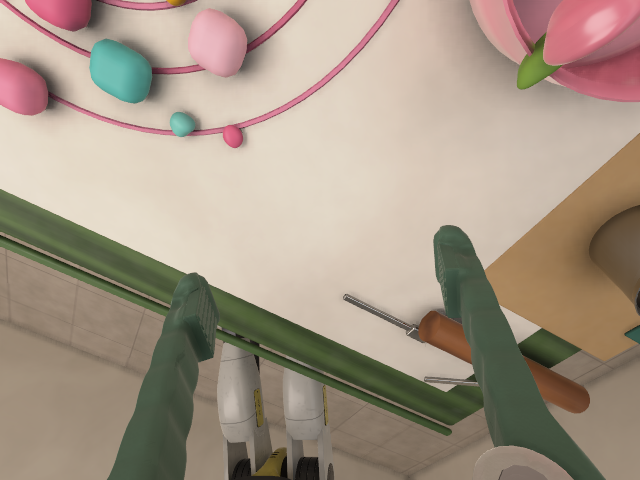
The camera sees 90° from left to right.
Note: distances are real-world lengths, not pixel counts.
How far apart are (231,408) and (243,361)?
0.379 feet

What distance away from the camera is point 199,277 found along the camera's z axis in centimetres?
16.8

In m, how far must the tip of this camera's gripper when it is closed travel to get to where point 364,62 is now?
0.271

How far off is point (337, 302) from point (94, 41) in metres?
0.468

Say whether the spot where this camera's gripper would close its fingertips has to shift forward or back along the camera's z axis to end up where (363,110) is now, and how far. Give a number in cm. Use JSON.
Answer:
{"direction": "forward", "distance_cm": 19.1}

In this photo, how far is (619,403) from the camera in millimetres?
1523

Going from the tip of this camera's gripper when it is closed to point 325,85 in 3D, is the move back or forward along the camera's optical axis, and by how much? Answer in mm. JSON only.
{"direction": "forward", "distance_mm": 181}

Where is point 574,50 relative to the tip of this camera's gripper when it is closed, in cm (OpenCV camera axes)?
(14.6, -12.9, 0.8)

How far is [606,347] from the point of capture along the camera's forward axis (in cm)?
52.3

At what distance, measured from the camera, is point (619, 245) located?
38.0cm

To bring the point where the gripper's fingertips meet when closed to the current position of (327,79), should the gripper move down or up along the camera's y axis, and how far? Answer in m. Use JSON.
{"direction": "up", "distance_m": 0.197}

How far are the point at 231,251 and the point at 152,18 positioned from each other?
0.303m

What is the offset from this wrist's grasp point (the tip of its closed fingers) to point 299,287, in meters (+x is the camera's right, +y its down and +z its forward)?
(-0.035, 0.059, 0.349)

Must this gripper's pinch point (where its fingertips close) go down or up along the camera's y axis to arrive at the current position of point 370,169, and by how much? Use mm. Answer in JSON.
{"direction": "up", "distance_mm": 109}

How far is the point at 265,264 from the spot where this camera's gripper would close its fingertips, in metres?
0.342

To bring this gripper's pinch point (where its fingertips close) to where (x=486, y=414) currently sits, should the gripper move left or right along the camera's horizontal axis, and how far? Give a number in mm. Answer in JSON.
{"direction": "right", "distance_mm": 46}

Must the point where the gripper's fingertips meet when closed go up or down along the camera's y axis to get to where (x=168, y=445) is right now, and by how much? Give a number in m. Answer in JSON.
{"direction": "down", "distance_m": 0.038}

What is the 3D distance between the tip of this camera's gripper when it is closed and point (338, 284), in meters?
0.342

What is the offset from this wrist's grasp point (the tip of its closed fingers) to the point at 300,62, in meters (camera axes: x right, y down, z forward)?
(-0.022, -0.213, 0.171)

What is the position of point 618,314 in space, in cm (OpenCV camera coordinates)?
(45.5, 11.3, 48.4)
